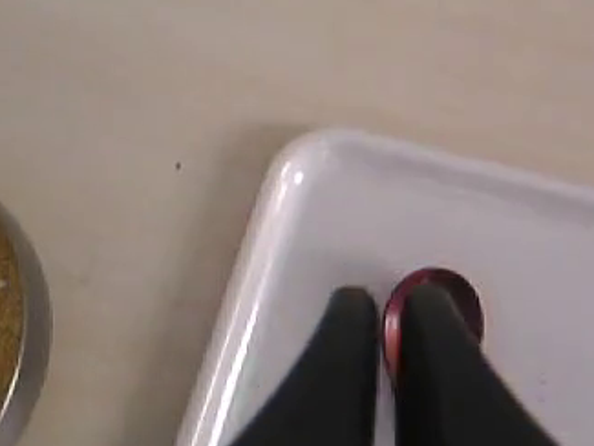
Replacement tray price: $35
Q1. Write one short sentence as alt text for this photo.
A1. Dark gripper fingers reach toward a dark red, rounded object in a white tray.

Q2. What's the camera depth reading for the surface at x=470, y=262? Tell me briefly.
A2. Around 400 millimeters.

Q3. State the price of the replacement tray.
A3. $35

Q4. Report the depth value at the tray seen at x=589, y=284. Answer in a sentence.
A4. It's about 392 millimeters away.

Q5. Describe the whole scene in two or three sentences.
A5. A white tray with rounded corners and a raised rim rests on a pale beige surface, with a dark red, rounded object inside it. Dark gripper fingers reach in from the bottom edge, partly covering the red object. At the left edge, part of a round container with a metallic-looking rim and brownish-yellow contents is visible.

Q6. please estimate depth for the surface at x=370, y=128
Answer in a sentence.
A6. I'd say 426 millimeters.

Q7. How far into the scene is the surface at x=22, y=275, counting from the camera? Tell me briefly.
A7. 343 millimeters from the camera.

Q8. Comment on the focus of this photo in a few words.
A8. Soft and somewhat blurry

